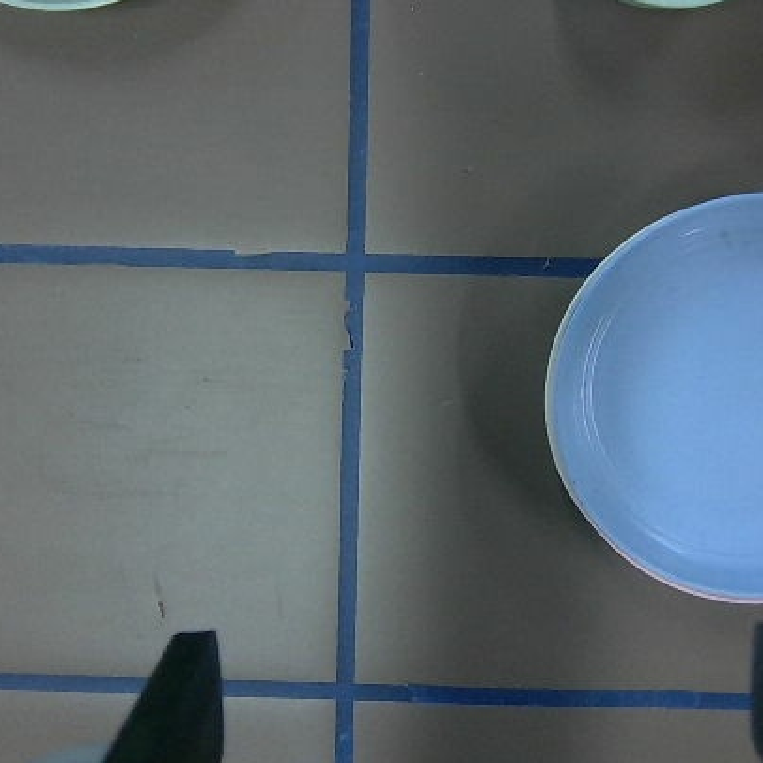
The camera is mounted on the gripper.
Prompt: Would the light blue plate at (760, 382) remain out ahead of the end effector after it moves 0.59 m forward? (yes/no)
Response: No

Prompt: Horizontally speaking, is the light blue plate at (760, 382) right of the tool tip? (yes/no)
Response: Yes

